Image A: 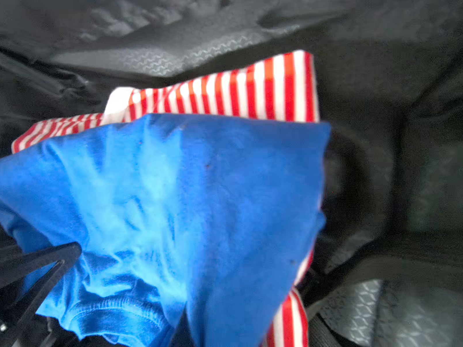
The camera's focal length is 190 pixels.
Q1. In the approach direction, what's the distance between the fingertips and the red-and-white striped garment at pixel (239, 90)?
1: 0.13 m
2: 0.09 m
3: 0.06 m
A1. 3: 0.06 m

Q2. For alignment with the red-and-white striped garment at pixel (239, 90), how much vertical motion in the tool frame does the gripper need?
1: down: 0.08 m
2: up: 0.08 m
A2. 2: up: 0.08 m

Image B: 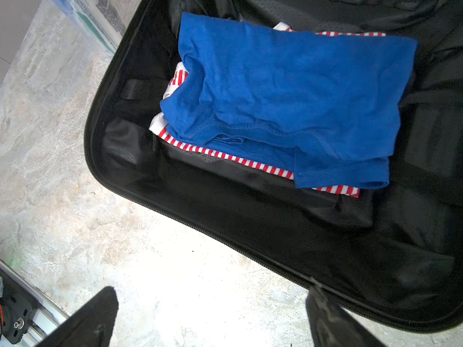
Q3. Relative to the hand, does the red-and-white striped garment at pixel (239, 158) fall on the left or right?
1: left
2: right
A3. 2: right

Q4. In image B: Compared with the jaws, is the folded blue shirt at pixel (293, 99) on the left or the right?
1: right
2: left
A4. 1: right

